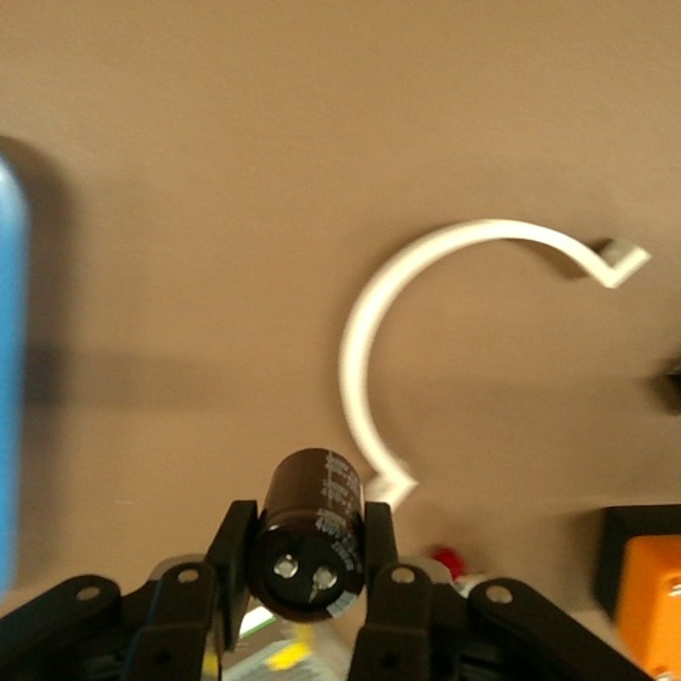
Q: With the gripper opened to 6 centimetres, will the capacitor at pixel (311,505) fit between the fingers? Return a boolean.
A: true
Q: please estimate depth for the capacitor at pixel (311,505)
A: around 14.2 centimetres
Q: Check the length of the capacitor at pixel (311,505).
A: around 5.1 centimetres
